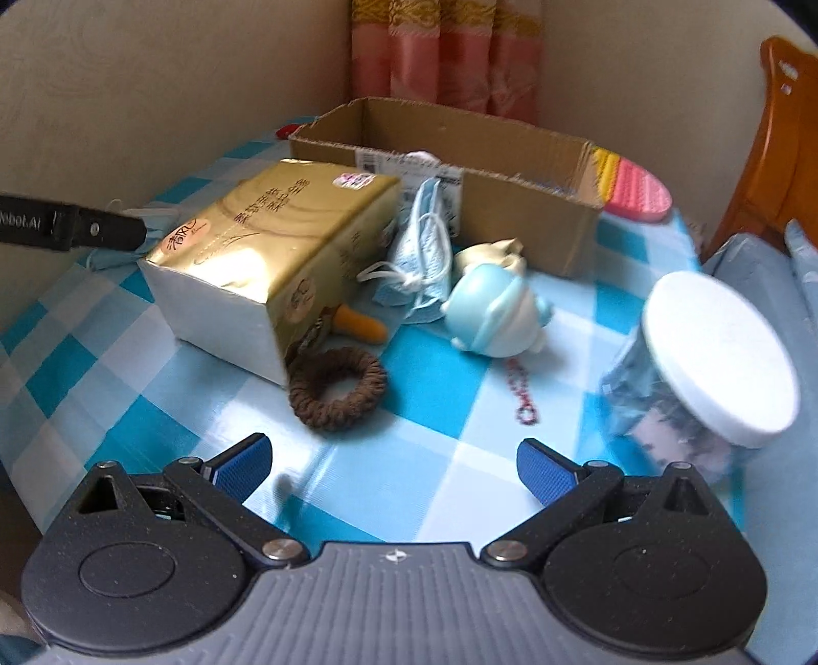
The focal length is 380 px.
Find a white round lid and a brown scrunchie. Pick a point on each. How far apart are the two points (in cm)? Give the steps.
White round lid: pixel (714, 347), depth ≈ 11.9 cm
Brown scrunchie: pixel (313, 375), depth ≈ 17.5 cm
Offset across the image ≈ 17.2 cm
Depth offset = 17.5 − 11.9 = 5.6 cm
Distance = √(offset across the image² + depth offset²) = √(17.2² + 5.6²) = 18.1 cm
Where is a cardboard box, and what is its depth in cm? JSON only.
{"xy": [512, 195], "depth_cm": 21.4}
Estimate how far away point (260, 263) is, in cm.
15.3
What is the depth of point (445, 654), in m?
0.04
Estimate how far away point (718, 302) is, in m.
0.14
